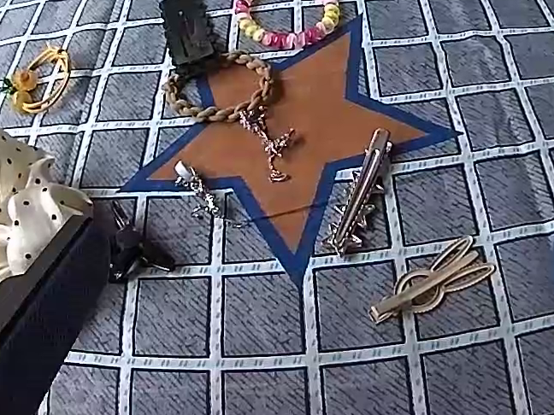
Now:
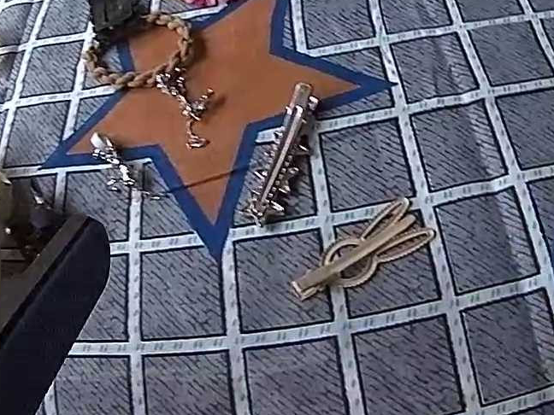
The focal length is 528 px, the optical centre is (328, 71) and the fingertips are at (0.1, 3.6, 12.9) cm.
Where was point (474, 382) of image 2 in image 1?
[525, 399]
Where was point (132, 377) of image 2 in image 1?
[211, 390]
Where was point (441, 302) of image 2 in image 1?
[499, 328]
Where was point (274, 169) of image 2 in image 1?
[353, 205]
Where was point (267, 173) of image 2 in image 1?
[346, 209]
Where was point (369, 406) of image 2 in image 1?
out of view
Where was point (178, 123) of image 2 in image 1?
[259, 158]
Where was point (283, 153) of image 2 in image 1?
[361, 191]
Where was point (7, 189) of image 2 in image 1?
[89, 209]
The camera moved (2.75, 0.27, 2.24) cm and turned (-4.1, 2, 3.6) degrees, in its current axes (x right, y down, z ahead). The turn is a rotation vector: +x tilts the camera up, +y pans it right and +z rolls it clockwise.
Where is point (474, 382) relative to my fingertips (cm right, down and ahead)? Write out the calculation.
Match in image 1: (525, 399)
Lens distortion: too large to triangulate
Depth by eye ≈ 15.4 cm
Right of the camera ≈ 5.0 cm
Down from the camera ≈ 10.7 cm
Offset = (right, down, depth) - fingertips = (5.0, 10.7, 15.4) - (0.1, 3.6, 12.9) = (4.9, 7.1, 2.5) cm
Between the fingers? no
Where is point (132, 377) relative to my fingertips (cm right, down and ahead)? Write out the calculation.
Match in image 1: (211, 390)
Lens distortion: too large to triangulate
Depth by eye ≈ 16.2 cm
Right of the camera ≈ -7.3 cm
Down from the camera ≈ 11.3 cm
Offset = (right, down, depth) - fingertips = (-7.3, 11.3, 16.2) - (0.1, 3.6, 12.9) = (-7.4, 7.7, 3.3) cm
Between the fingers? no
